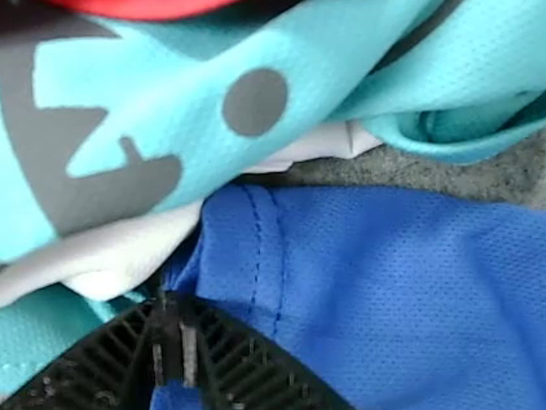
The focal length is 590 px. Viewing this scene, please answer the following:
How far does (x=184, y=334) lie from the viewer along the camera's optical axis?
117 millimetres

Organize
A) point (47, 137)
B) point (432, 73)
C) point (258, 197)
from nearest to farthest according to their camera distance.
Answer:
1. point (47, 137)
2. point (432, 73)
3. point (258, 197)

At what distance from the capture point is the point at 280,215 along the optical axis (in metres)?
0.134

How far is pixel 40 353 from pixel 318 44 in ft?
0.270

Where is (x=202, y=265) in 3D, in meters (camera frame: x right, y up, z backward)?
(-0.015, -0.013, -0.124)

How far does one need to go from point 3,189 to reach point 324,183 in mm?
88

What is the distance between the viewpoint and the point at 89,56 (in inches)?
3.30

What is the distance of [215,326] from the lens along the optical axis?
0.114 metres

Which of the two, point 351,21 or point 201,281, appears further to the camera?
point 201,281

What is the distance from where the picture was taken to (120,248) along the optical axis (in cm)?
10.9

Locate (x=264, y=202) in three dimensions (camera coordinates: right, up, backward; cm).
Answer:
(-0.2, 0.1, -13.2)

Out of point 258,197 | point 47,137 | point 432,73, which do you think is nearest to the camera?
point 47,137

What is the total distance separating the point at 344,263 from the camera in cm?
13.4

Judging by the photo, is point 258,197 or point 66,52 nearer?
point 66,52

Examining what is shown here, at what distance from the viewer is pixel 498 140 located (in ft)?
0.412

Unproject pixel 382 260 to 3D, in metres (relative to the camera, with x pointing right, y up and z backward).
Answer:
(0.024, -0.013, -0.136)

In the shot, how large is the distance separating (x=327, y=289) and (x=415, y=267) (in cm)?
2.1

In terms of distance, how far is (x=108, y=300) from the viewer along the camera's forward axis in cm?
12.3

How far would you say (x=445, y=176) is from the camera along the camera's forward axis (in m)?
0.155

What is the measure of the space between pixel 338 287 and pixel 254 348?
0.031 metres

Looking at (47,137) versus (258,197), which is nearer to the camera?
(47,137)
